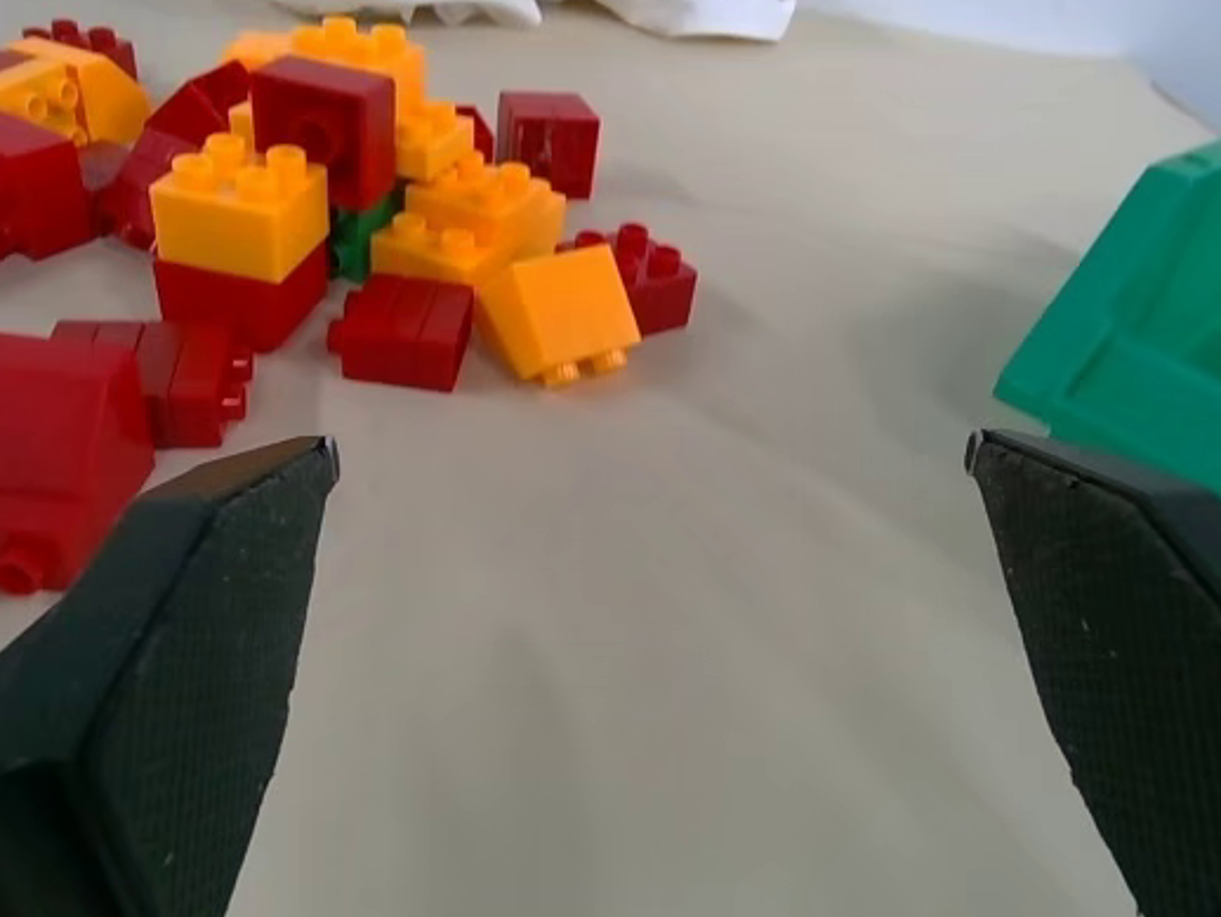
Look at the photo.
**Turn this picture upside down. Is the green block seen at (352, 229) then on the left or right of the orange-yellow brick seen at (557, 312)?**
right

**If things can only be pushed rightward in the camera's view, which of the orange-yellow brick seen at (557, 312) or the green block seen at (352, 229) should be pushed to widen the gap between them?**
the orange-yellow brick

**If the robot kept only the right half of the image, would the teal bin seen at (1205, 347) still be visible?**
yes

